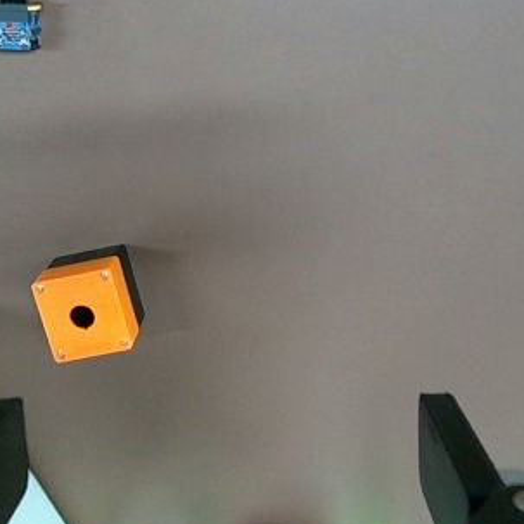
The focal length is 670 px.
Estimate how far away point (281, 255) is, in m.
0.634
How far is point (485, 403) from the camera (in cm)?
66.9
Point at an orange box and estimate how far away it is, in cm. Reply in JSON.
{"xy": [87, 298], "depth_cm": 57.7}
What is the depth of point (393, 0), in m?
0.580
